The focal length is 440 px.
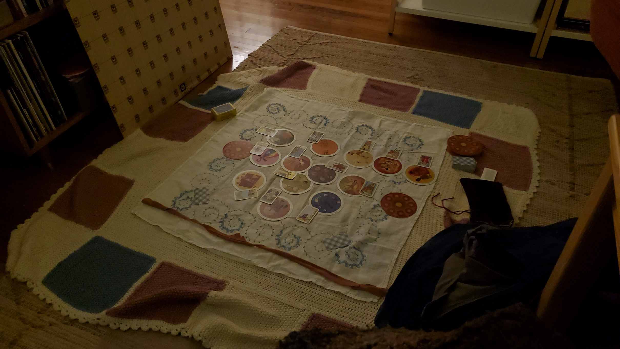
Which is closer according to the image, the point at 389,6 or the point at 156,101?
the point at 156,101

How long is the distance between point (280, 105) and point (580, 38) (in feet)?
4.98

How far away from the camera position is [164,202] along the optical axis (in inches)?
59.4

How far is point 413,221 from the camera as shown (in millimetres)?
1434

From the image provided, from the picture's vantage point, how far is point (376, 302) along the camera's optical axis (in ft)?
3.96

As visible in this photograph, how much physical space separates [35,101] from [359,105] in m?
1.28

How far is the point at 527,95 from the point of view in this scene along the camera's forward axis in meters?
2.01

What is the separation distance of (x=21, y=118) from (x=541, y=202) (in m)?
1.85

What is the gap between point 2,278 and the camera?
1298mm

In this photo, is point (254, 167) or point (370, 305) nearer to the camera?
point (370, 305)

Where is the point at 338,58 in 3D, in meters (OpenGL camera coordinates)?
(0.15, 0.61, -2.31)

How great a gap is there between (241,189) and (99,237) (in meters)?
0.48

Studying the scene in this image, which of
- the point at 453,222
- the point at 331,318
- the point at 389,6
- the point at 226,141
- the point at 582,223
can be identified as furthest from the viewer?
the point at 389,6

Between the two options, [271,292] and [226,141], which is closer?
[271,292]

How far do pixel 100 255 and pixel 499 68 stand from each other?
198 cm

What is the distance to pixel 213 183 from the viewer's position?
1591 mm

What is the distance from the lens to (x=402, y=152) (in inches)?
67.0

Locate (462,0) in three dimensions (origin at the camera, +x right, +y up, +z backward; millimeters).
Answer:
(792, 901, -2264)

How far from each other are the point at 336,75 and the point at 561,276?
163 cm

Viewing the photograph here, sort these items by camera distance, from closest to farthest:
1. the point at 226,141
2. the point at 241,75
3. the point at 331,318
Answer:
the point at 331,318 < the point at 226,141 < the point at 241,75

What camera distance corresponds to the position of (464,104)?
6.39ft

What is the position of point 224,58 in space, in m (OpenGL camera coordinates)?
(-0.45, 0.62, -2.32)

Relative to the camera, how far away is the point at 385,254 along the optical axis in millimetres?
1335
